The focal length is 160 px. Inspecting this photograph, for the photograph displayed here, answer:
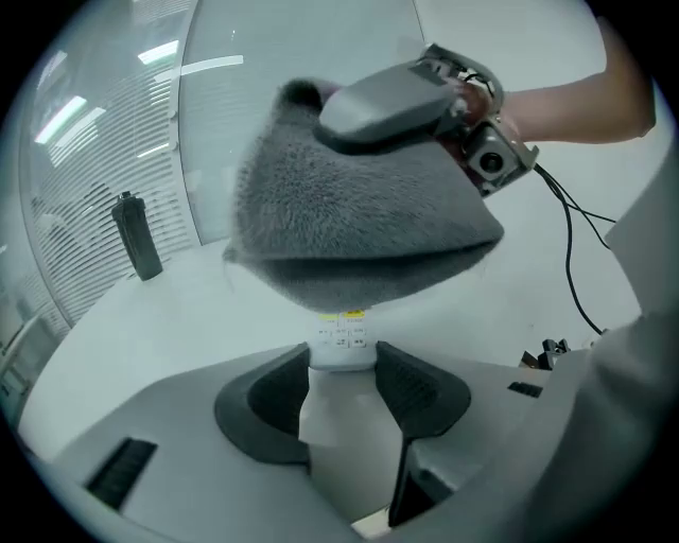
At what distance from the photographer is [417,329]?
5.30 inches

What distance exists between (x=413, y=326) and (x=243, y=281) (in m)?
0.22

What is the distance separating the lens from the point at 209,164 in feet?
1.13

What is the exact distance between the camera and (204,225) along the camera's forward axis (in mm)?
407

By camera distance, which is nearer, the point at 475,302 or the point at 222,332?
the point at 222,332

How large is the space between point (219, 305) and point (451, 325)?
25.3 centimetres

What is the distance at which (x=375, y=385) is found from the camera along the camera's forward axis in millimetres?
94

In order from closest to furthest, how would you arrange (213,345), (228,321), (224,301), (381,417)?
(381,417), (213,345), (228,321), (224,301)

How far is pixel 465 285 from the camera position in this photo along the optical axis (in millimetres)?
186

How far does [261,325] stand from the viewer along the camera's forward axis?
13.7 cm

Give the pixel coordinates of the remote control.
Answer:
[341, 337]

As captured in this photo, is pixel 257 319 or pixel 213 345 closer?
pixel 213 345

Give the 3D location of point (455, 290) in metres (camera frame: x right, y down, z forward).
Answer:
(0.149, 0.025, 0.180)

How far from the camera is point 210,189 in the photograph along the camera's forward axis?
14.82 inches

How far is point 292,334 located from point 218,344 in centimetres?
6.9

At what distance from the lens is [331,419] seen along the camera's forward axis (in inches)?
2.98

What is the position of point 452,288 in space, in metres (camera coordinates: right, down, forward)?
(0.145, 0.024, 0.182)

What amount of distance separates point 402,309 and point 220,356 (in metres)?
0.17
